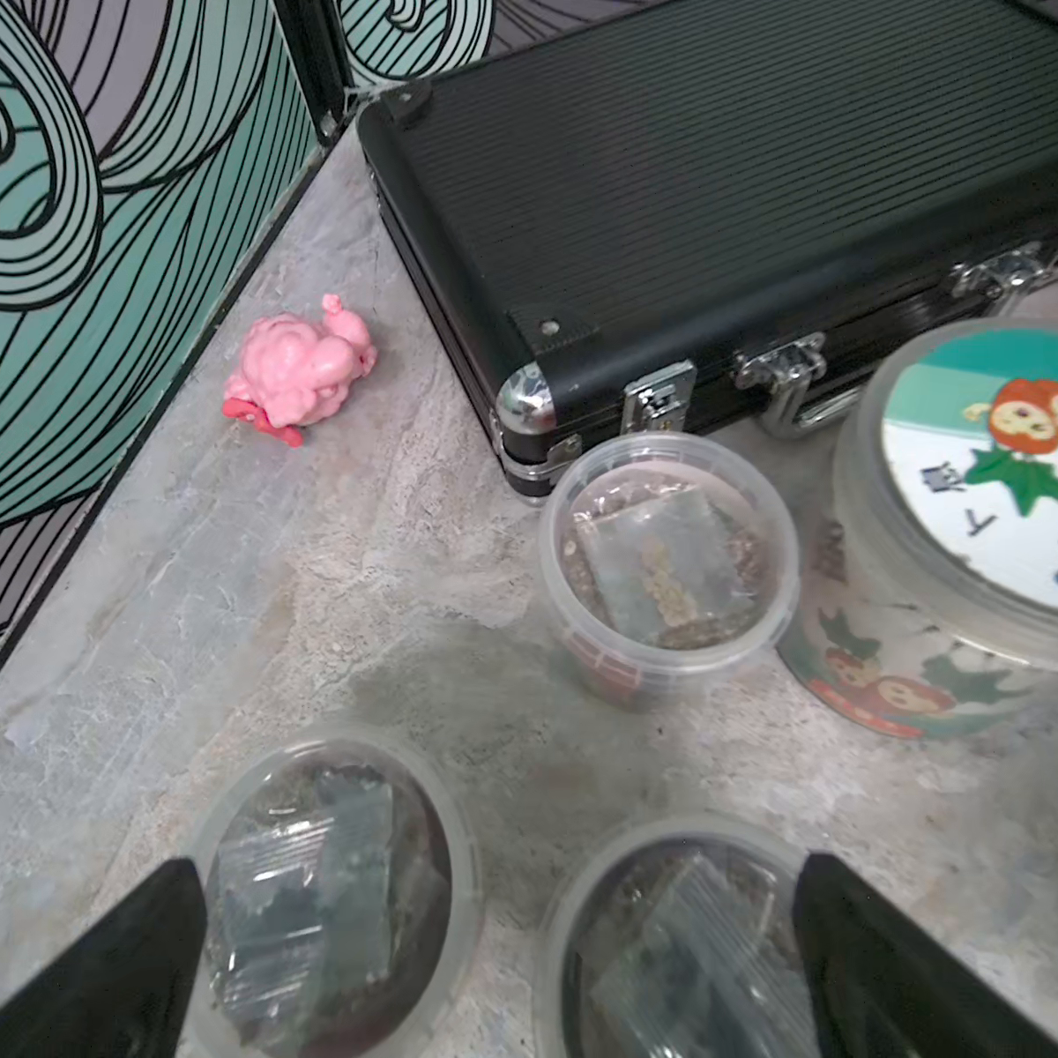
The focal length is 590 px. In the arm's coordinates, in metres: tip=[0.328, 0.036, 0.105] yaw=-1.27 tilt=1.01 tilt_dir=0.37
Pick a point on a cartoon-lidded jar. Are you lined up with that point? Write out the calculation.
Cartoon-lidded jar: pixel (1056, 526)
Going straight down, the gripper lands at: (529, 894)
Offset right in the image ≈ 0.116 m
Offset up in the image ≈ 0.059 m
Image right, in the arm's axes = (cos(yaw), sin(yaw)) = (cos(-1.27), sin(-1.27)) = (0.296, -0.955)
Image up, in the arm's axes = (-sin(yaw), cos(yaw)) = (0.955, 0.296)
Move = offset right × image right + offset up × image up = 0.116 × (0.296, -0.955) + 0.059 × (0.955, 0.296) = (0.091, -0.093) m
Target = tip + move = (0.328, 0.036) + (0.091, -0.093) = (0.419, -0.057) m
Length of the move = √(0.091² + (-0.093)²) = 0.130 m
Lined up (within 0.02 m)? 0.130 ≥ 0.02, so no
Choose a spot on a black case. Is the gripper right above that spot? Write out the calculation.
Black case: pixel (704, 196)
Going straight down, the gripper lands at: (529, 894)
Offset right in the image ≈ 0.076 m
Offset up in the image ≈ 0.213 m
Image right, in the arm's axes = (cos(yaw), sin(yaw)) = (cos(-1.27), sin(-1.27)) = (0.296, -0.955)
Image up, in the arm's axes = (-sin(yaw), cos(yaw)) = (0.955, 0.296)
Move = offset right × image right + offset up × image up = 0.076 × (0.296, -0.955) + 0.213 × (0.955, 0.296) = (0.226, -0.010) m
Target = tip + move = (0.328, 0.036) + (0.226, -0.010) = (0.554, 0.026) m
Length of the move = √(0.226² + (-0.010)²) = 0.226 m
Lined up (within 0.02 m)? 0.226 ≥ 0.02, so no
